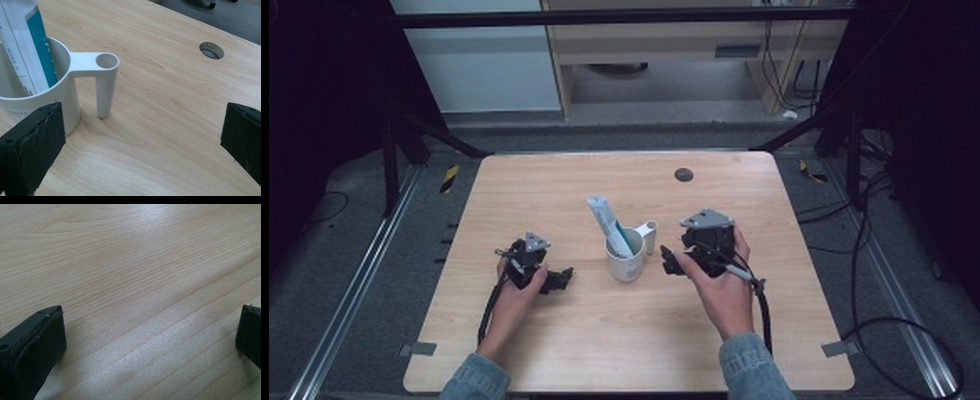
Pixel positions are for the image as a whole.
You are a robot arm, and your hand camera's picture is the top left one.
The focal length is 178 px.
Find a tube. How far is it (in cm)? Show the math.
Position in the image: (22, 45)
Edge pixels: (6, 49), (46, 35)
Apparent size = sqrt((46 - 6)^2 + (49 - 35)^2) = 42 px
Real size ≈ 3.5 cm
Depth = focal length * real size / apparent size = 178 * 3.5 / 42 = 14.8 cm
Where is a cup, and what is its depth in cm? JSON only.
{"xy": [66, 103], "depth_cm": 16.4}
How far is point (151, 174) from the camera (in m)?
0.202
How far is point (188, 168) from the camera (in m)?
0.210
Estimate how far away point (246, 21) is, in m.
1.594
